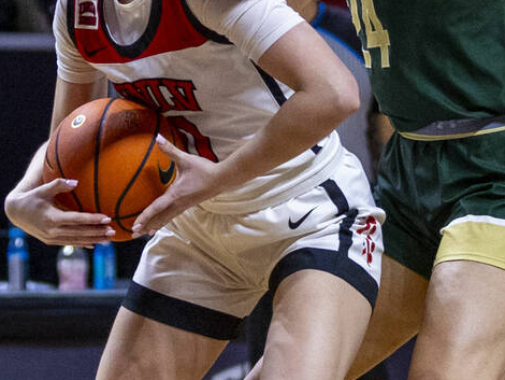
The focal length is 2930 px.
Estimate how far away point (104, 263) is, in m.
12.031
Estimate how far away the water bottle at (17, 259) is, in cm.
1155.5
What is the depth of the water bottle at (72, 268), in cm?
1157.8
